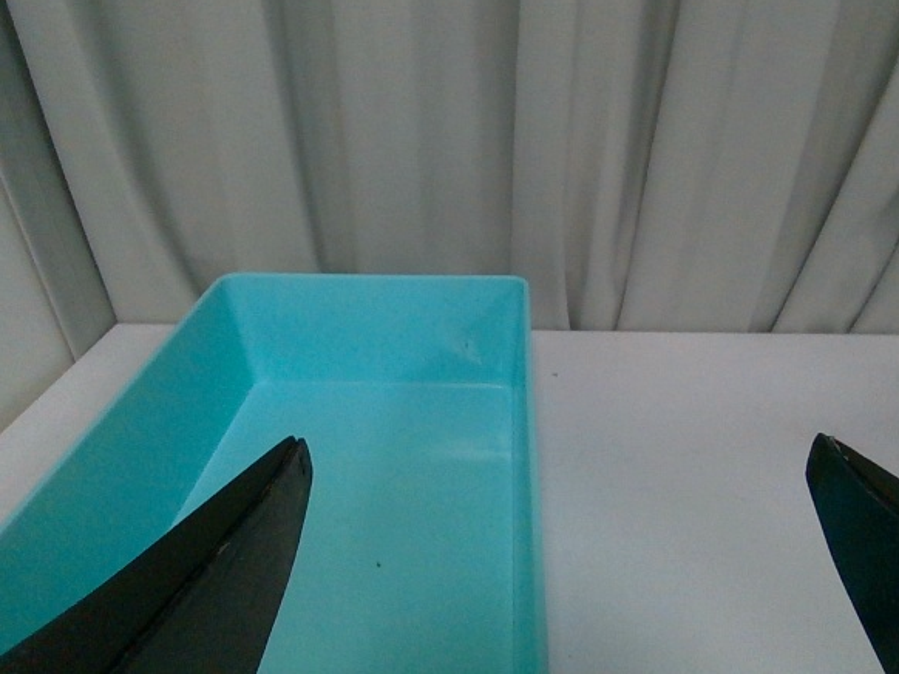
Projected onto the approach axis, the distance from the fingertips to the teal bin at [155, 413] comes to 9.1in.
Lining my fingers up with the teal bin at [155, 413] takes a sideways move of 8.9in to the left.
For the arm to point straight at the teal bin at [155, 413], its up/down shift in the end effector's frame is 7.3in down.
